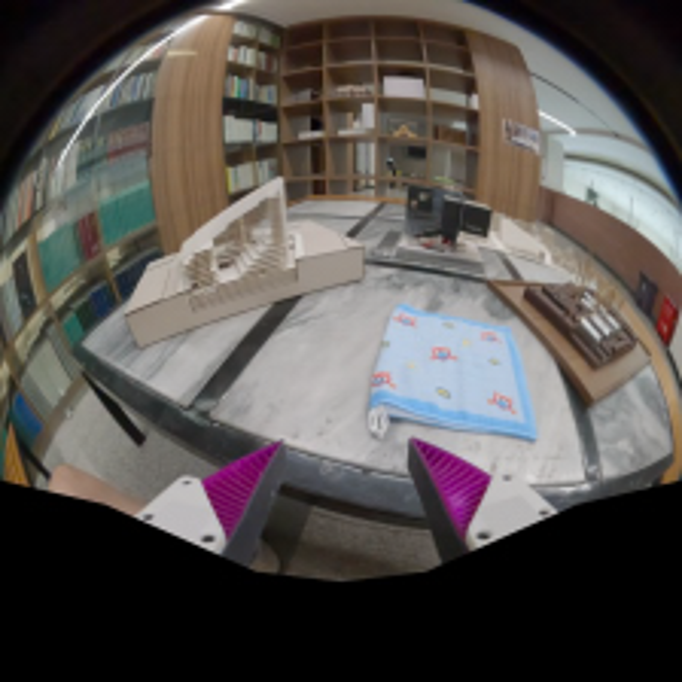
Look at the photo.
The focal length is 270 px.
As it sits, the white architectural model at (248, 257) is twenty-two centimetres tall.
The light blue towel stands two centimetres high.
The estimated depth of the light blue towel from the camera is thirty-eight centimetres.
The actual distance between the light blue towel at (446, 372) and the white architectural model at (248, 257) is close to forty-four centimetres.
